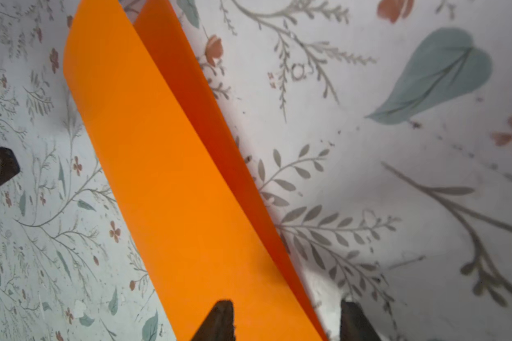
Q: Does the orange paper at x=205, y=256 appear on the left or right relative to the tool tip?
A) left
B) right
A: A
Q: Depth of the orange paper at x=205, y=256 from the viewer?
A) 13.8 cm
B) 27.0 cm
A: A
